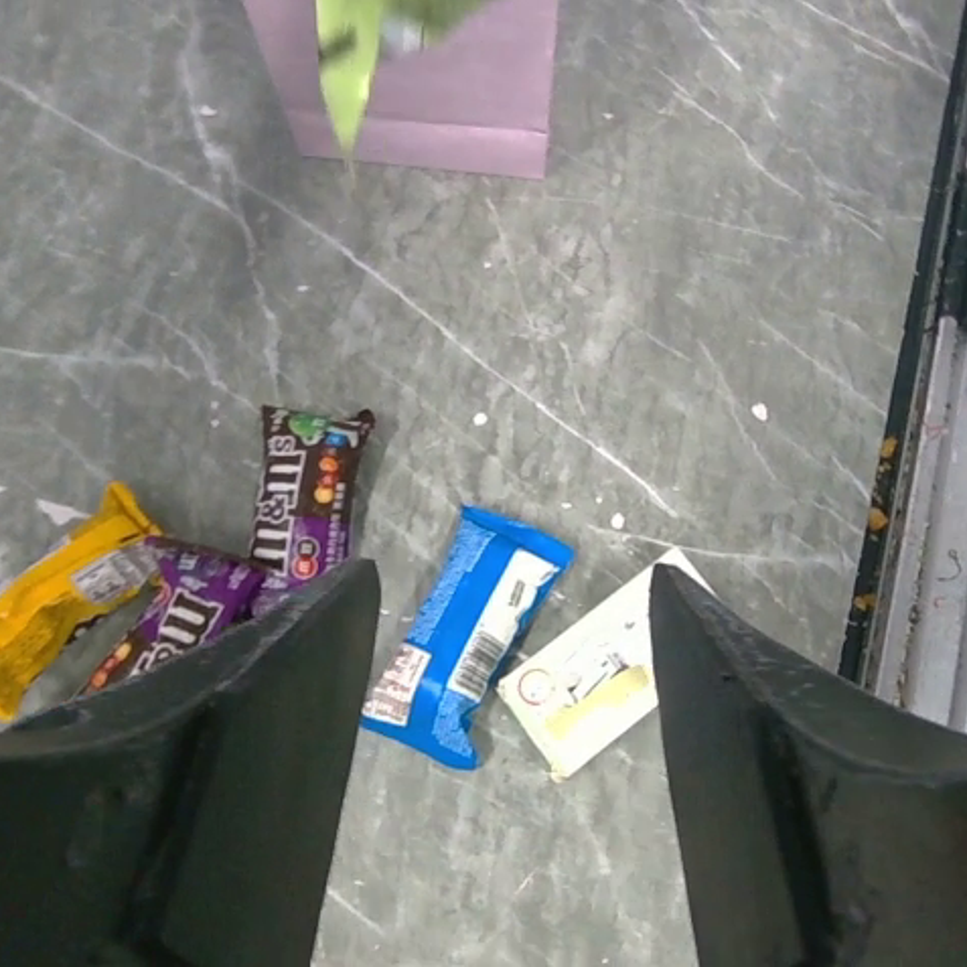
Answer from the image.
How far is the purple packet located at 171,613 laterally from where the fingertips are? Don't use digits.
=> Left by eighteen centimetres
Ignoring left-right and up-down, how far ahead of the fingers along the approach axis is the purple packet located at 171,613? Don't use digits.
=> Eleven centimetres
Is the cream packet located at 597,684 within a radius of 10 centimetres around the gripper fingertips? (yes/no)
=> No
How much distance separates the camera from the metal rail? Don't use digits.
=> Forty-six centimetres
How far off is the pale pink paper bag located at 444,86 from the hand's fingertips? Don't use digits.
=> Thirty-six centimetres
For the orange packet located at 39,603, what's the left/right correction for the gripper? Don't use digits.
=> Left by twenty-four centimetres
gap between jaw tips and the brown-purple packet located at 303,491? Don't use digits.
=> Twenty-eight centimetres
